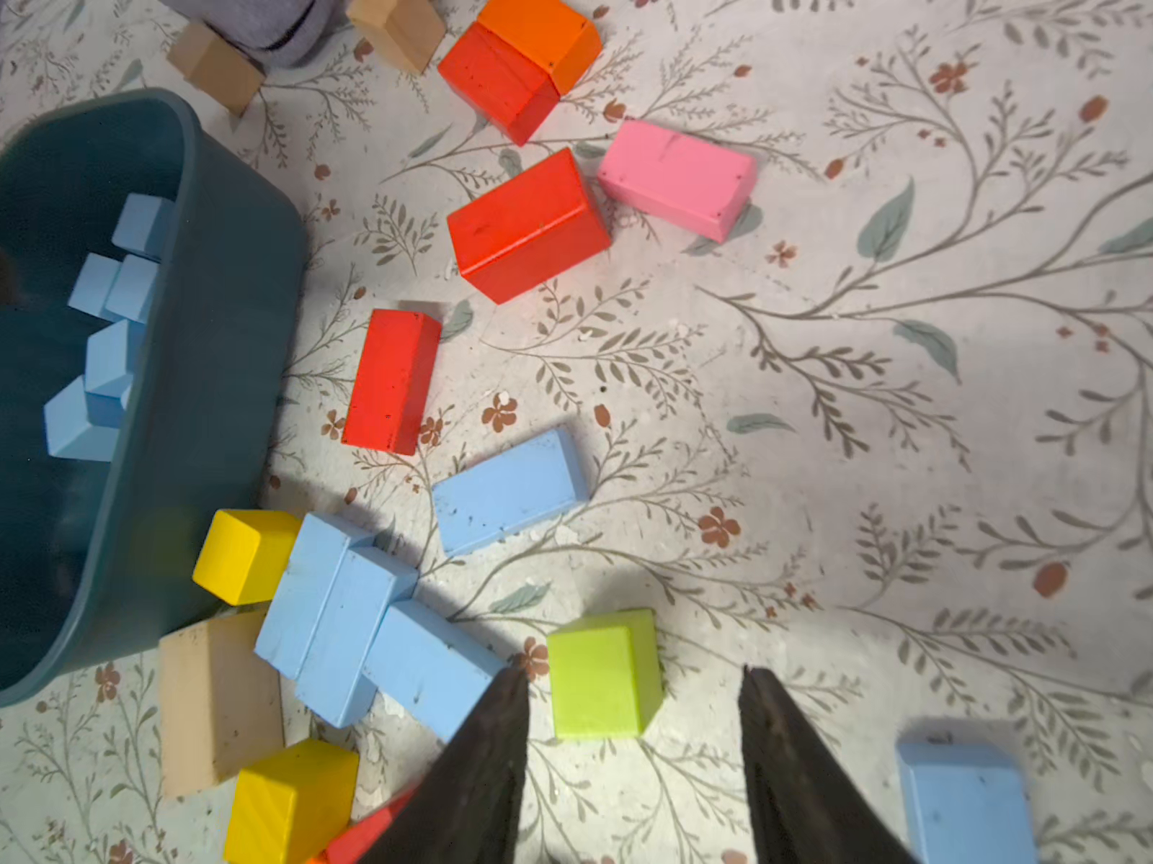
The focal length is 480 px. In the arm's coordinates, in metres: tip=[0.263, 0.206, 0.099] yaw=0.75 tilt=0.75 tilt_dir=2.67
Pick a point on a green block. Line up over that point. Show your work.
Green block: pixel (604, 652)
Going straight down, the gripper lands at: (710, 630)
Offset right in the picture ≈ -0.028 m
Offset up in the picture ≈ -0.004 m
Picture right, in the arm's axes = (cos(yaw), sin(yaw)) = (cos(0.75), sin(0.75)) = (0.732, 0.682)
Picture up, in the arm's axes = (-sin(yaw), cos(yaw)) = (-0.682, 0.732)
Move = offset right * picture right + offset up * picture up = -0.028 * (0.732, 0.682) + (-0.004) * (-0.682, 0.732) = (-0.018, -0.022) m
New position = tip + move = (0.263, 0.206) + (-0.018, -0.022) = (0.245, 0.184) m
Distance to move = sqrt((-0.018)^2 + (-0.022)^2) = 0.028 m
Lined up before the move (within 0.02 m)? 0.028 >= 0.02, so no
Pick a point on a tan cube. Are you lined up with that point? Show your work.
Tan cube: pixel (219, 688)
Going straight down, the gripper lands at: (710, 630)
Offset right in the picture ≈ -0.200 m
Offset up in the picture ≈ -0.028 m
Picture right, in the arm's axes = (cos(yaw), sin(yaw)) = (cos(0.75), sin(0.75)) = (0.732, 0.682)
Picture up, in the arm's axes = (-sin(yaw), cos(yaw)) = (-0.682, 0.732)
Move = offset right * picture right + offset up * picture up = -0.200 * (0.732, 0.682) + (-0.028) * (-0.682, 0.732) = (-0.127, -0.157) m
New position = tip + move = (0.263, 0.206) + (-0.127, -0.157) = (0.136, 0.049) m
Distance to move = sqrt((-0.127)^2 + (-0.157)^2) = 0.202 m
Lined up (within 0.02 m)? 0.202 >= 0.02, so no
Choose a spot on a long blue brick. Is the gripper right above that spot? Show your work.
Long blue brick: pixel (373, 580)
Going straight down, the gripper lands at: (710, 630)
Offset right in the picture ≈ -0.136 m
Offset up in the picture ≈ 0.014 m
Picture right, in the arm's axes = (cos(yaw), sin(yaw)) = (cos(0.75), sin(0.75)) = (0.732, 0.682)
Picture up, in the arm's axes = (-sin(yaw), cos(yaw)) = (-0.682, 0.732)
Move = offset right * picture right + offset up * picture up = -0.136 * (0.732, 0.682) + 0.014 * (-0.682, 0.732) = (-0.109, -0.083) m
New position = tip + move = (0.263, 0.206) + (-0.109, -0.083) = (0.154, 0.123) m
Distance to move = sqrt((-0.109)^2 + (-0.083)^2) = 0.137 m
Lined up (within 0.02 m)? 0.137 >= 0.02, so no
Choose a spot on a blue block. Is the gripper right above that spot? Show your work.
Blue block: pixel (527, 484)
Going straight down, the gripper lands at: (710, 630)
Offset right in the picture ≈ -0.067 m
Offset up in the picture ≈ 0.049 m
Picture right, in the arm's axes = (cos(yaw), sin(yaw)) = (cos(0.75), sin(0.75)) = (0.732, 0.682)
Picture up, in the arm's axes = (-sin(yaw), cos(yaw)) = (-0.682, 0.732)
Move = offset right * picture right + offset up * picture up = -0.067 * (0.732, 0.682) + 0.049 * (-0.682, 0.732) = (-0.082, -0.010) m
New position = tip + move = (0.263, 0.206) + (-0.082, -0.010) = (0.181, 0.196) m
Distance to move = sqrt((-0.082)^2 + (-0.010)^2) = 0.083 m
Lined up (within 0.02 m)? 0.083 >= 0.02, so no
